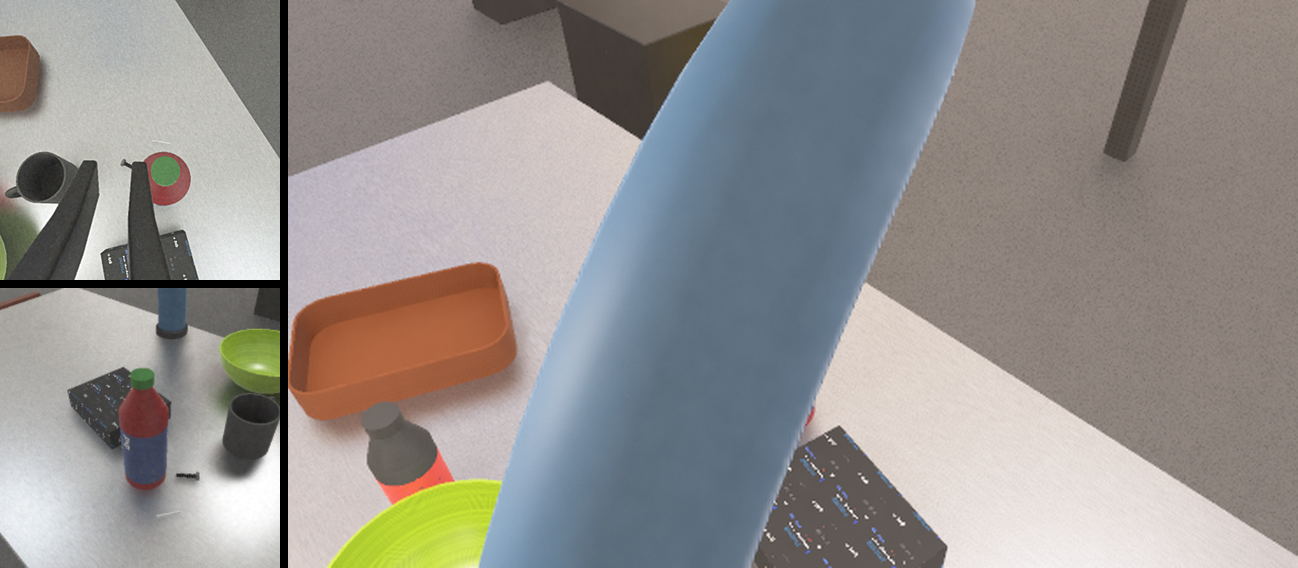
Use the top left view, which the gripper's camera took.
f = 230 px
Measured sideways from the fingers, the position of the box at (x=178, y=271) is 7 cm right.
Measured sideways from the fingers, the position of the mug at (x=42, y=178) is 18 cm left.
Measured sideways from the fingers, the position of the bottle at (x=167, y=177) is 4 cm right.
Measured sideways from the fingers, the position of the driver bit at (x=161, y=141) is 5 cm right.
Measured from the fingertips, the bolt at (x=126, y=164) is 33 cm away.
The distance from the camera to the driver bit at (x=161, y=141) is 44 cm.
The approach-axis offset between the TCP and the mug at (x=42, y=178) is 28 cm.
